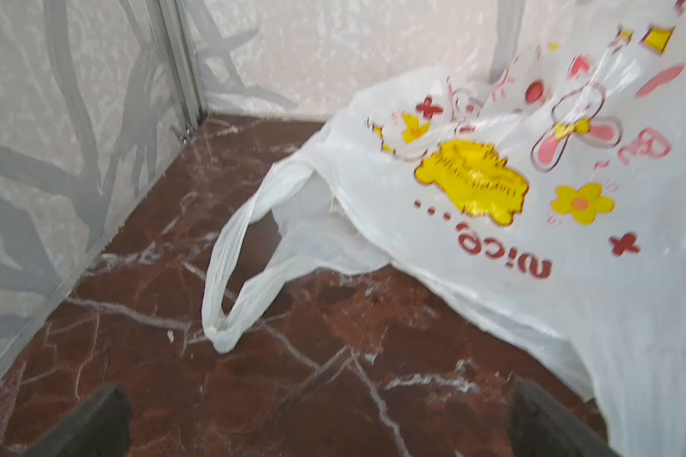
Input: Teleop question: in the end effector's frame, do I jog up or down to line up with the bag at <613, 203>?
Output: down
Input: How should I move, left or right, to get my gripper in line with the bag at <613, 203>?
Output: right
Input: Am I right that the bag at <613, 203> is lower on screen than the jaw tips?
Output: no
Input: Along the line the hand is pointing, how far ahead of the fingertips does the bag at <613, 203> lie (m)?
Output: 0.184
